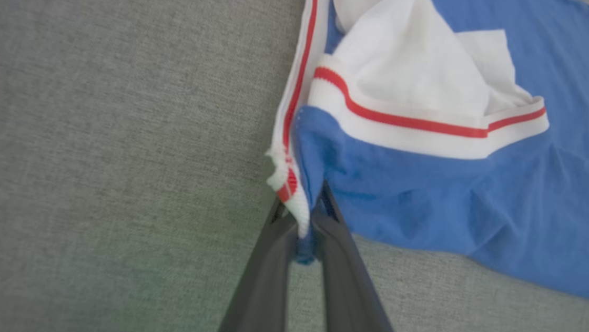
(1) How far is the spot at pixel (154, 203) located from the spot at pixel (392, 53)? Give it in millimeters. Just the number.
Solution: 121
(2) What is the depth value of the spot at pixel (109, 160)? Give it in millimeters. Just the number.
Solution: 101
(3) distance camera the spot at pixel (519, 179)
Give it in millimeters. Just the number.
Solution: 146
(4) Please report the distance between the lens and the spot at pixel (579, 106). Give it in millimeters. Just the number.
Solution: 181
(5) What is the distance between the camera and the spot at pixel (389, 12)? Give it in millimeters. Just the number.
Solution: 112
